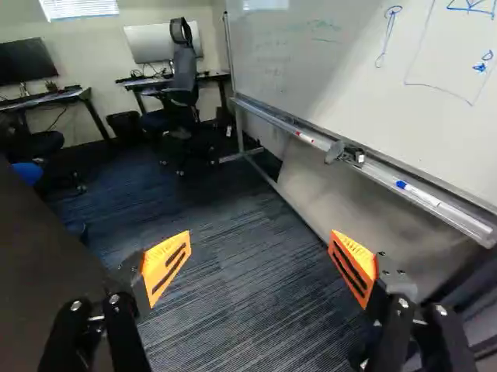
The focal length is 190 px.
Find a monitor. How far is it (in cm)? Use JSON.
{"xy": [151, 43], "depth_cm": 213.8}
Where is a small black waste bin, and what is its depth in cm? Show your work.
Location: (125, 123)
Edges: (122, 112), (127, 145)
Size in pixels = √((127 − 122)² + (145 − 112)²) = 33 px
Real size ≈ 41.9 cm
Depth = focal length × real size / size in pixels = 190 × 41.9 / 33 = 241.2 cm
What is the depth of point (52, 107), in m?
2.145
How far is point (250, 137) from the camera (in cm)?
244.5
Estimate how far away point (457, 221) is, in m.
0.443
